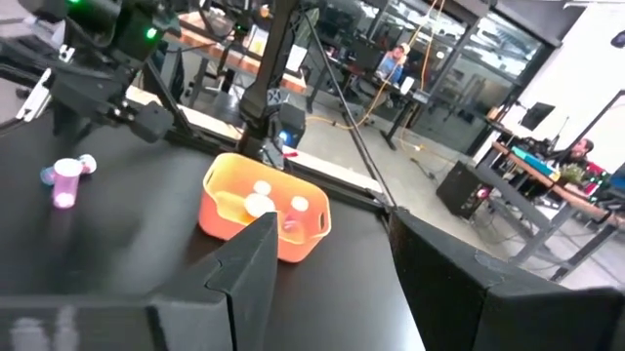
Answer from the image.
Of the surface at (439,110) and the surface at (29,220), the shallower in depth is the surface at (29,220).
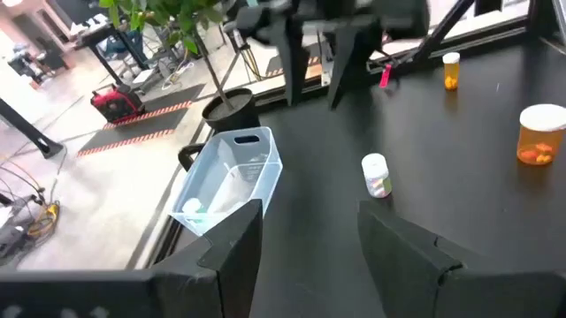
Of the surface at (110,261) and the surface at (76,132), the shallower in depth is the surface at (110,261).
